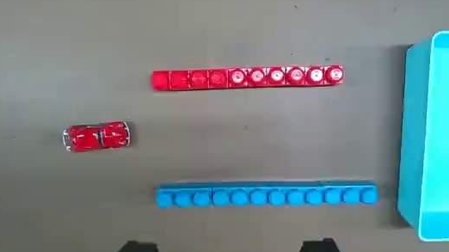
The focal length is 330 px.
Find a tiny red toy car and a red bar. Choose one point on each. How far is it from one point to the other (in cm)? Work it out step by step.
Tiny red toy car: pixel (80, 138), depth ≈ 55.4 cm
Red bar: pixel (271, 76), depth ≈ 52.8 cm
Offset across the image ≈ 33.3 cm
Depth offset = 55.4 - 52.8 = 2.6 cm
Total distance = sqrt(offset across the image^2 + depth offset^2) = sqrt(33.3^2 + 2.6^2) = 33.4 cm
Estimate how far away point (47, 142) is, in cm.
59.4
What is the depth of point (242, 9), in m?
0.561
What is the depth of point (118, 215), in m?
0.614
